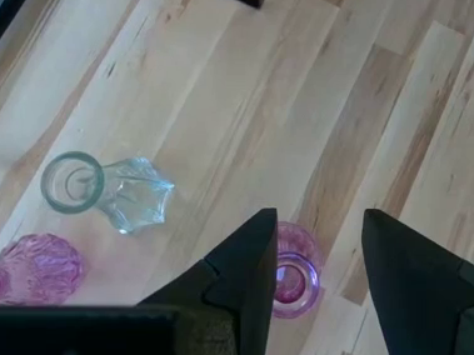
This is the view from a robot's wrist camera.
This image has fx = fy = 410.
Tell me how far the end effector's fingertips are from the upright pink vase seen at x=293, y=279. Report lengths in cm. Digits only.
11.2
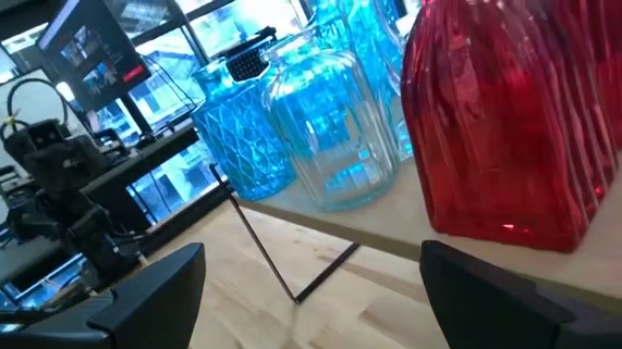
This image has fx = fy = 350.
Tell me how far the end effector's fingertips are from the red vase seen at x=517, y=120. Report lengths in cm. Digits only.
7.5
